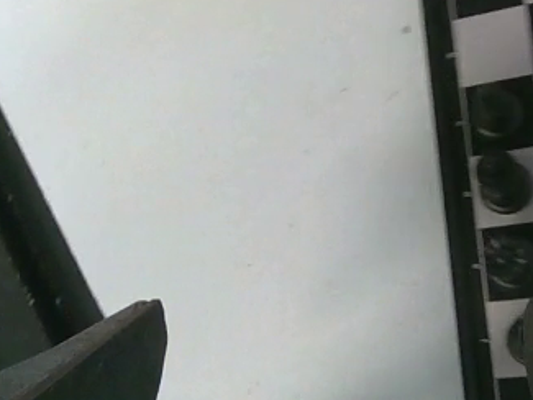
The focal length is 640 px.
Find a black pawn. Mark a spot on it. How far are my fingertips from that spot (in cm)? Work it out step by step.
Where the fingertips would meet: at (341, 314), depth ≈ 14.9 cm
Black pawn: at (505, 181), depth ≈ 29.1 cm
Ahead = object depth - fingertip depth = 29.1 - 14.9 = 14.2 cm
Right of the fingertips ≈ 7.3 cm
Down from the fingertips ≈ -4.4 cm
Distance = √(ahead² + right² + down²) = √(14.2² + 7.3² + (-4.4)²) = 16.6 cm
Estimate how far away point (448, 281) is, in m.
0.330
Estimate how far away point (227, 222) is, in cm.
37.4
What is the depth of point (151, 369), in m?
0.138
